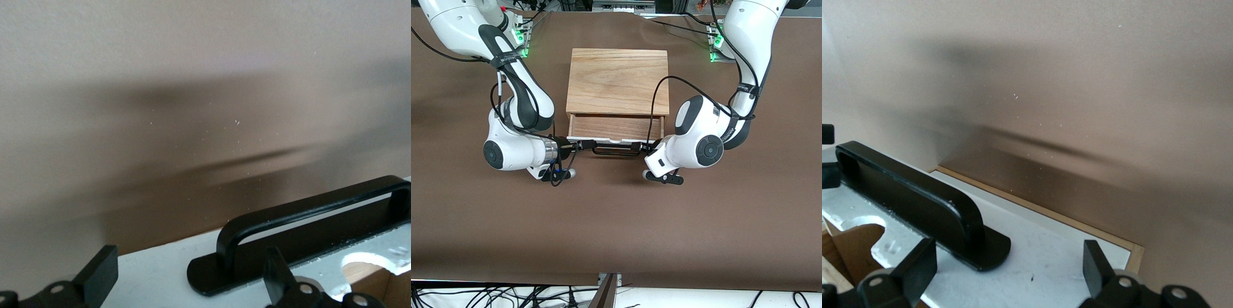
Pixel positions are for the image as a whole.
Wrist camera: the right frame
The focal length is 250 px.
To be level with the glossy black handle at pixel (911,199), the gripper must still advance 2.9 cm.
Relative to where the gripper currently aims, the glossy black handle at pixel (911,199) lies 7.9 cm left and 2.2 cm up.
